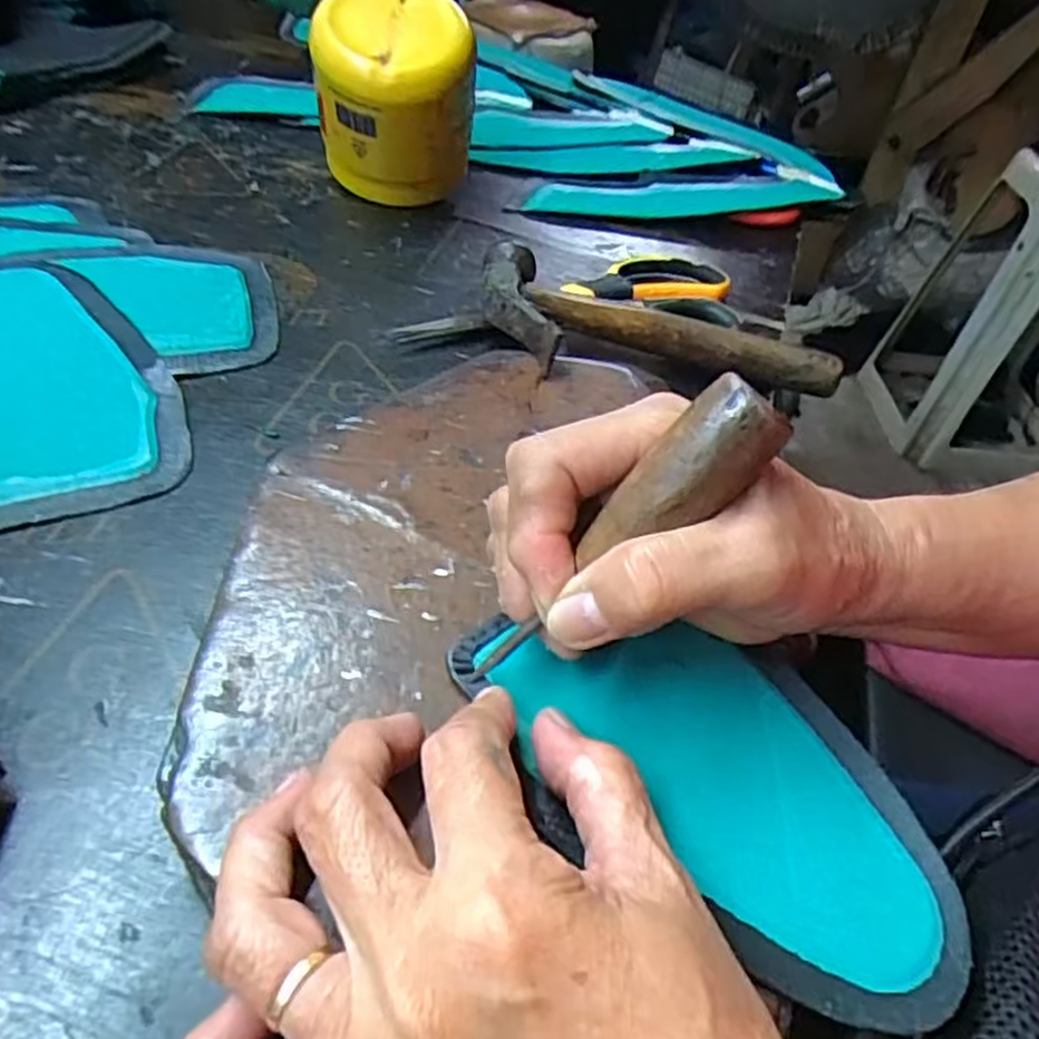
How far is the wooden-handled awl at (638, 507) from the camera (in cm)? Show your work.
Edges: (745, 382), (475, 680)
Real span ≈ 10.9 cm
Span in pixels = √((745 - 475)² + (680 - 382)²) = 402 px
Focal length ≈ 800 px
Distance = focal length · real span / span in pixels = 800 · 10.9 / 402 = 21.7 cm
